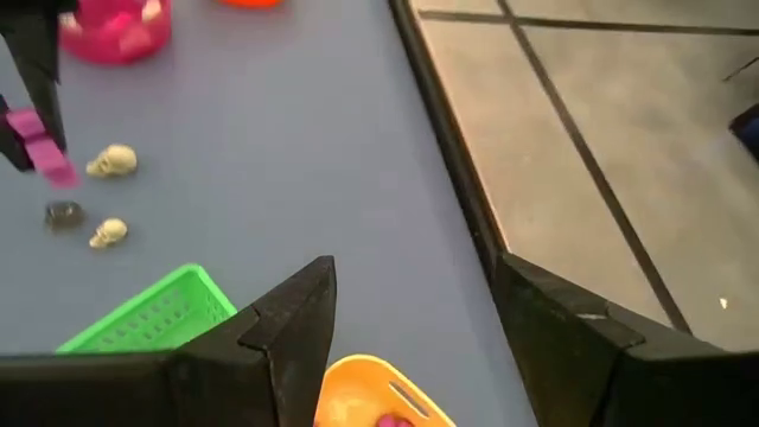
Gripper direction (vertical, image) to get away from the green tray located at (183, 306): up.
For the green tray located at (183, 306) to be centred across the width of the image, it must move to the right.
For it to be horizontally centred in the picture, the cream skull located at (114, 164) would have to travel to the right.
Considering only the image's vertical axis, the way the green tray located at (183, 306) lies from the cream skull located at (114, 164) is down.
